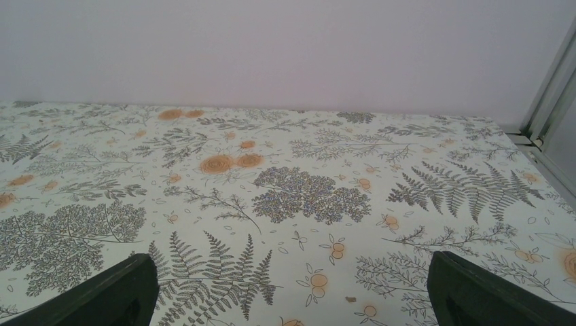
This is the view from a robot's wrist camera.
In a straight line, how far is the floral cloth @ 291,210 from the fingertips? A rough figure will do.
approximately 20 centimeters

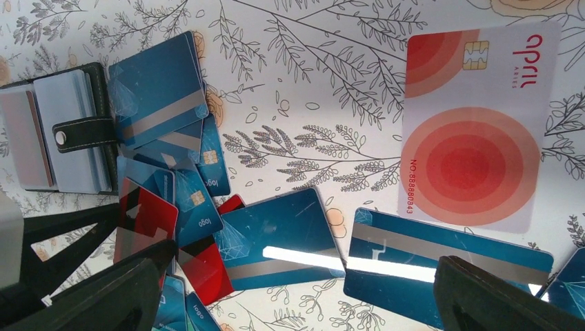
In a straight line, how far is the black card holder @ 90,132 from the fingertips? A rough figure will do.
approximately 20 centimeters

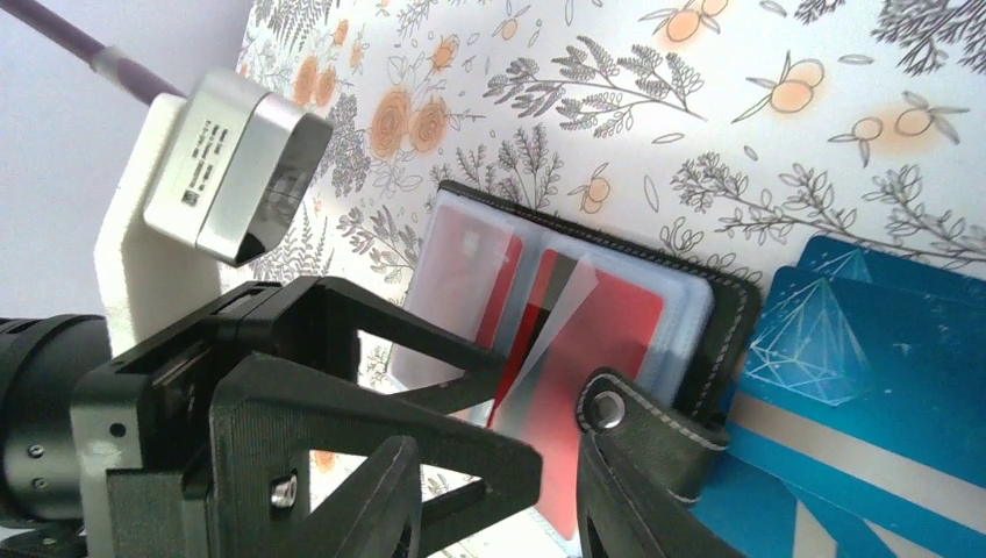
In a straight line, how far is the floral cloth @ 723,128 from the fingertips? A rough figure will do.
approximately 12 centimeters

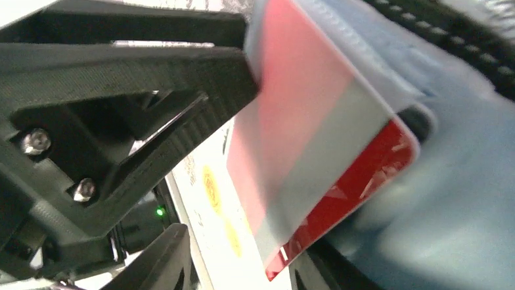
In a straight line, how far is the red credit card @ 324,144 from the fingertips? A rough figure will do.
approximately 5 centimeters

